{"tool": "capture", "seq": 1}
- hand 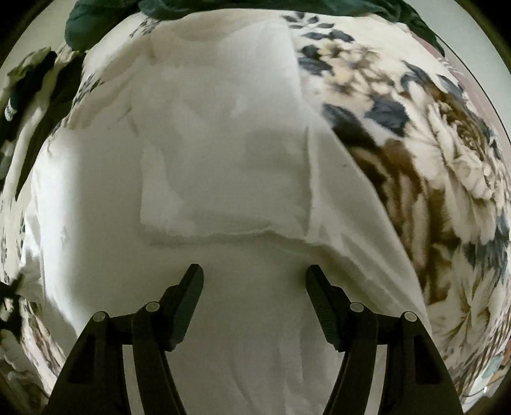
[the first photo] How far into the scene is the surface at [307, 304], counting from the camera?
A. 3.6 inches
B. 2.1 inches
A.
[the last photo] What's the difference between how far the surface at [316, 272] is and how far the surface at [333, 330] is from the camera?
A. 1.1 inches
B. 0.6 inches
A.
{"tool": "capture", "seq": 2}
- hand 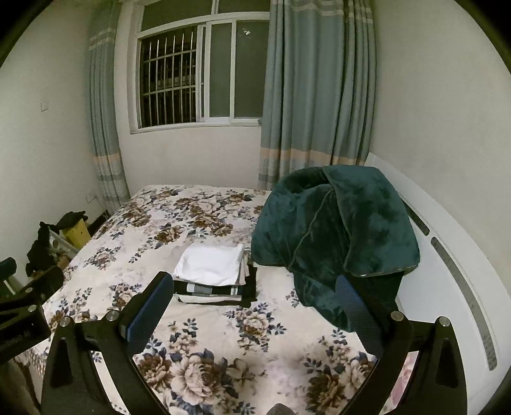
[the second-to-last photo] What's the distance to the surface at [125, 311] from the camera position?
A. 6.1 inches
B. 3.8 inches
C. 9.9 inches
B.
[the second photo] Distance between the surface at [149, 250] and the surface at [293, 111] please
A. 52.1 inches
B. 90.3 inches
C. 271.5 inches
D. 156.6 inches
A.
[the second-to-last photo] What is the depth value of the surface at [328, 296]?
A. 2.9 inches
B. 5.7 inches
A.
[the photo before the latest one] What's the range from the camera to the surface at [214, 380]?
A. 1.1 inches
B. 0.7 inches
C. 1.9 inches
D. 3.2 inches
D.
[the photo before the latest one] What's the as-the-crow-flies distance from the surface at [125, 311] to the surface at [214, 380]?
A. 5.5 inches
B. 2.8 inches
B.
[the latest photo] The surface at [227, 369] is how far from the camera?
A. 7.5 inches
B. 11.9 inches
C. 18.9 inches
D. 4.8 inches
C.
